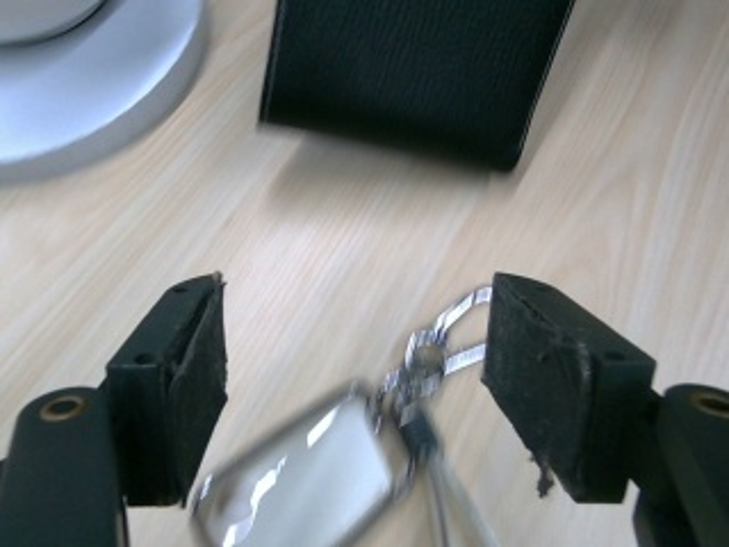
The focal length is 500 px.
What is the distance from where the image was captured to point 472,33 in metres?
0.180

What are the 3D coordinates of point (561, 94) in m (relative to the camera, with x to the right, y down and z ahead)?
(0.086, -0.079, 0.225)

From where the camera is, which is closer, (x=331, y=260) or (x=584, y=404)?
(x=584, y=404)

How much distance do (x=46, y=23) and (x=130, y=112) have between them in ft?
0.158

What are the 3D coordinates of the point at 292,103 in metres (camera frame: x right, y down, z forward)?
(-0.027, -0.063, 0.181)

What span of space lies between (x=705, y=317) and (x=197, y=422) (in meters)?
0.185

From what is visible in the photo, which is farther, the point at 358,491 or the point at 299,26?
the point at 299,26

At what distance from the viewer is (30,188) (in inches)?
7.60

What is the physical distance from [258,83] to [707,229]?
19.3 centimetres

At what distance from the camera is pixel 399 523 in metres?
0.156

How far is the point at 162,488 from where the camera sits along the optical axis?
6.9 centimetres

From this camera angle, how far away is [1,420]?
0.159 meters

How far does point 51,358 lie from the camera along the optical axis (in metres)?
0.168

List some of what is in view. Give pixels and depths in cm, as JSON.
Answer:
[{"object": "shiny fob", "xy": [338, 463], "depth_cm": 15.1}]

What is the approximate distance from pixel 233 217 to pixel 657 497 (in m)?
0.163

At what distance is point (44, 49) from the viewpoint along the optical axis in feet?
0.672

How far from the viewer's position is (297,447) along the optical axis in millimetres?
151

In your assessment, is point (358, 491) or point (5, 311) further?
point (5, 311)
